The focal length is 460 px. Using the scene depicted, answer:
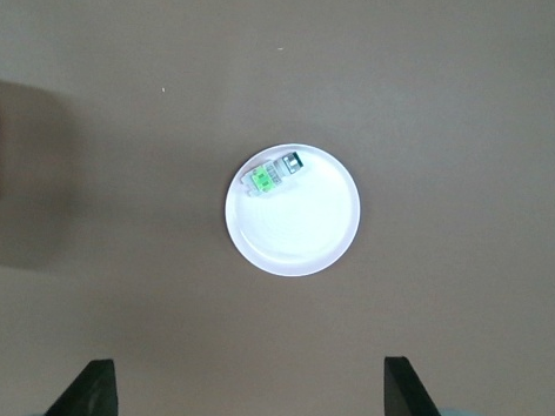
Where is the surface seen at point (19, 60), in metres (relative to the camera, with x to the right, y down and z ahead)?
(-0.348, -0.200, 0.608)

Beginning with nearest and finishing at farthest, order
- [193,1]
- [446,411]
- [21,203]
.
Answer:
1. [193,1]
2. [21,203]
3. [446,411]

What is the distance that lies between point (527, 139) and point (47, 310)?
0.729 m

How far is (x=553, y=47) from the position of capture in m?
0.610

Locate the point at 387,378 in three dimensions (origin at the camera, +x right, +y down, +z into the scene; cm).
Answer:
(3.5, 5.4, 14.5)

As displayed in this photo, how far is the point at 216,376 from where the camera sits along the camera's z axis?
26.87 inches

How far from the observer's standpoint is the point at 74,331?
2.197ft

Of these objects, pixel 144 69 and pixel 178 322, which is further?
pixel 178 322

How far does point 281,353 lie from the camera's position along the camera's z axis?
2.223 feet

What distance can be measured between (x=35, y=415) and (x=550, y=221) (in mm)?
816

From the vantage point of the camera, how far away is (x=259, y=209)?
0.641 metres

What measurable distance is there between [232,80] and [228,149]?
0.308 ft

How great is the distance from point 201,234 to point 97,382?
0.517 m

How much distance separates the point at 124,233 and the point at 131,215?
0.028 meters

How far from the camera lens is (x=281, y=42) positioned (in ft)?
1.994

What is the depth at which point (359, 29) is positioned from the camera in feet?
1.986

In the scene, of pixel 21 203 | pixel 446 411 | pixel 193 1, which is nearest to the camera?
pixel 193 1

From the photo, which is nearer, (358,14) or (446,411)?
(358,14)

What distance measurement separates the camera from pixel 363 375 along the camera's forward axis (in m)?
0.684

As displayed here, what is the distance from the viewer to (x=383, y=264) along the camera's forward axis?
65.7 centimetres

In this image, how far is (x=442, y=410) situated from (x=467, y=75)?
0.498 meters

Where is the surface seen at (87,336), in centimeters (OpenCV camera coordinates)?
(-27.9, 18.9, 67.1)

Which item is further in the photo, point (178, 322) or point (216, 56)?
point (178, 322)
